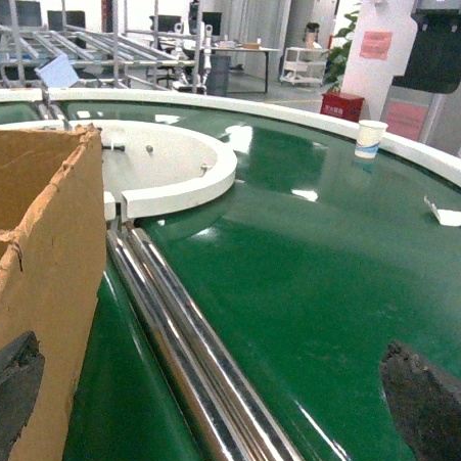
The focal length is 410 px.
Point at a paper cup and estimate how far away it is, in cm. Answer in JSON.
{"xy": [367, 138], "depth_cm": 106.5}
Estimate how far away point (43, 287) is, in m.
0.209
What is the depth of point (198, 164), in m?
1.005
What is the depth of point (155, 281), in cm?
52.5
